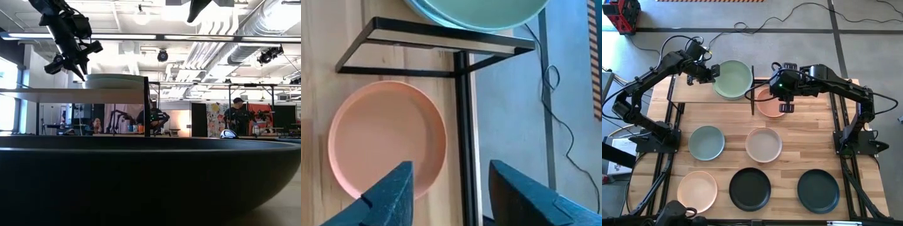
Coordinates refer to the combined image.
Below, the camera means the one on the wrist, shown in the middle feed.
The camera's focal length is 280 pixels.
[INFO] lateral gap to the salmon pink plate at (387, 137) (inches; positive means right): -2.8
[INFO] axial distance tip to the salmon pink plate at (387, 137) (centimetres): 30.5
